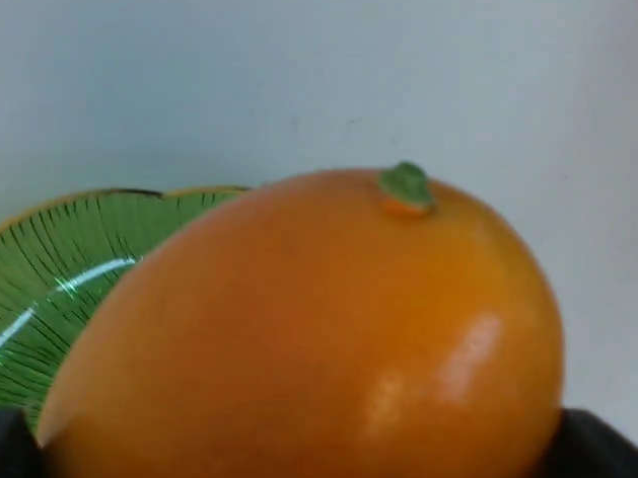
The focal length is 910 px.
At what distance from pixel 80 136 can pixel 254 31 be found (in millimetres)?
112

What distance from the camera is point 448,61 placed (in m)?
0.498

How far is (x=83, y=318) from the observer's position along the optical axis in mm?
353

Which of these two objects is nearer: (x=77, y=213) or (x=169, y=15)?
(x=77, y=213)

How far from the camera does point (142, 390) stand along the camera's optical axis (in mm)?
99

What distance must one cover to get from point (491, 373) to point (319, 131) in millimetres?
362

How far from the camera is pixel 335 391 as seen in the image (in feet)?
0.301

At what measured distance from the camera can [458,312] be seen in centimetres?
9.7

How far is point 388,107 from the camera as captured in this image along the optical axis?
47.1 cm

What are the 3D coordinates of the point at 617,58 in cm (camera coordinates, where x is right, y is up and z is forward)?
(16.8, 10.3, 53.2)

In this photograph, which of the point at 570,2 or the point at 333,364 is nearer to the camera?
the point at 333,364

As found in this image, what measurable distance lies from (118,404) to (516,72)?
1.444 ft

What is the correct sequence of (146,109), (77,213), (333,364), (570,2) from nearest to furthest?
(333,364) < (77,213) < (146,109) < (570,2)

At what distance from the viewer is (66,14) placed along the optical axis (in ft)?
1.461

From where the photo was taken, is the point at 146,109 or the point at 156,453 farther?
the point at 146,109

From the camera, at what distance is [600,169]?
0.489 metres

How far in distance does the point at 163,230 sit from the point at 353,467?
0.911 ft

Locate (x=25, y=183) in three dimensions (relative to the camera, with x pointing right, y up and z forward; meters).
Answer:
(-0.128, 0.024, 0.395)

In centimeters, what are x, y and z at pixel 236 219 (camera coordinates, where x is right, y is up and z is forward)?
(-0.9, 0.2, 10.4)

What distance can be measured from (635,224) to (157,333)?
1.371 feet

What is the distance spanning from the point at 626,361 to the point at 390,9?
0.221 metres

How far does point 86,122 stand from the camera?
418 mm

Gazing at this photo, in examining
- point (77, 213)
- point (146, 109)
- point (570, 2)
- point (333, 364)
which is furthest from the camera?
point (570, 2)
